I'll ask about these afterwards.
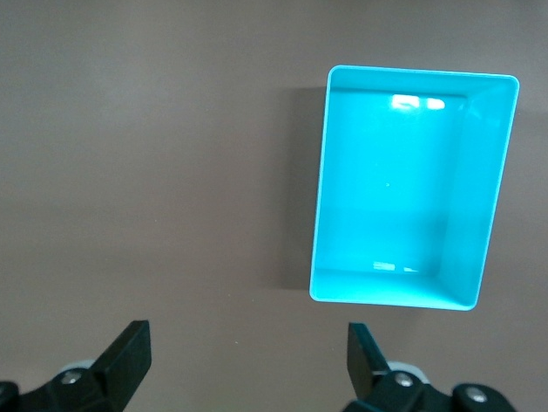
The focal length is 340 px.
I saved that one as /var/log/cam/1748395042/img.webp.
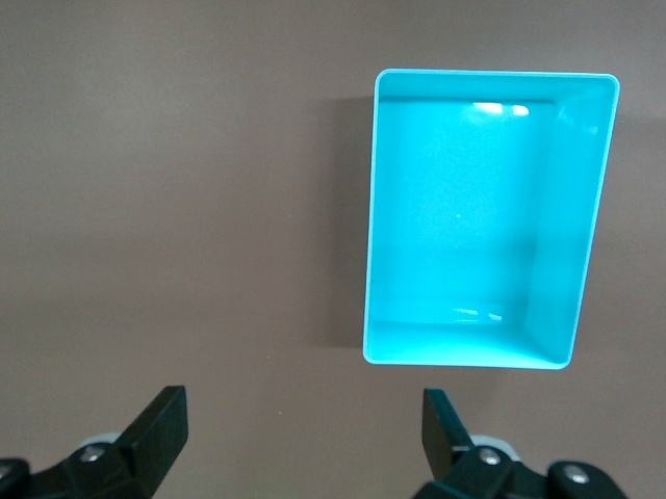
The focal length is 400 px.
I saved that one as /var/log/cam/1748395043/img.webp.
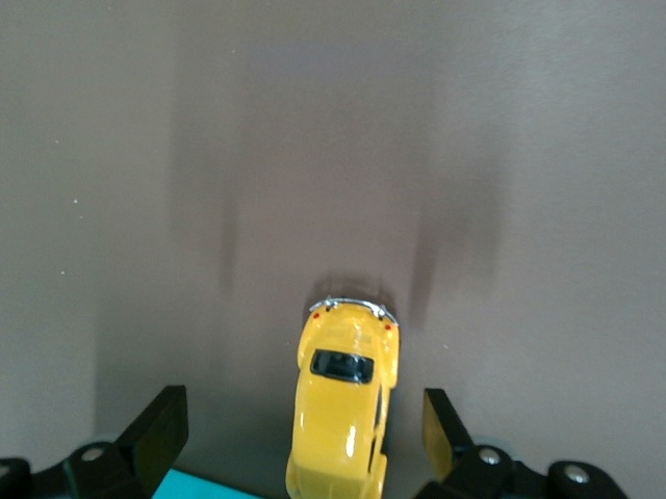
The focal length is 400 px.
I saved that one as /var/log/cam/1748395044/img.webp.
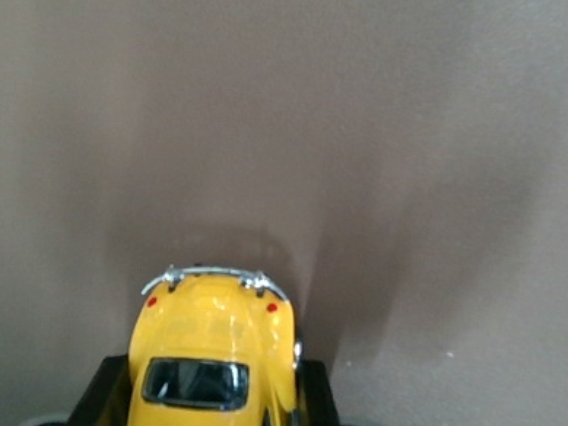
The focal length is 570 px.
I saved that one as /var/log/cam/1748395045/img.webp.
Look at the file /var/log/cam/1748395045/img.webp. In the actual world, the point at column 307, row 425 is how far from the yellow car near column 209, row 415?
About 0.024 meters apart.
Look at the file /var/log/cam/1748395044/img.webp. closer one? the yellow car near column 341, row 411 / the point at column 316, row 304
That's the yellow car near column 341, row 411.
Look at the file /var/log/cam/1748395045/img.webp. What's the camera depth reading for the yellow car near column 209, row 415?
About 0.134 meters from the camera.
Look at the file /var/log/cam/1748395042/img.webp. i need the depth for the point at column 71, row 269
0.597 meters or so.
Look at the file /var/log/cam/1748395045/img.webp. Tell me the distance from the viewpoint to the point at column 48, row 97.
It's roughly 0.161 meters from the lens.
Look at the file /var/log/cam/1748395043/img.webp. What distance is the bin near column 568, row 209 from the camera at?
Its depth is about 0.461 meters.
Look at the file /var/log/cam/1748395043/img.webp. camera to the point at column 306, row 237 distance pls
Looks like 0.539 meters.
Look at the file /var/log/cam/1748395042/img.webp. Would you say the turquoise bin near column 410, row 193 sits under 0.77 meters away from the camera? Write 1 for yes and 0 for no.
1
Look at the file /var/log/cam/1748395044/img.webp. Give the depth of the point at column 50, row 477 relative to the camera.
About 0.102 meters.
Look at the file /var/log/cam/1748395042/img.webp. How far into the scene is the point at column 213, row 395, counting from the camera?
It's 0.638 meters away.
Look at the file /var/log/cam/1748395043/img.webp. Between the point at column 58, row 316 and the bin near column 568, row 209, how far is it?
Around 0.693 meters, point to point.
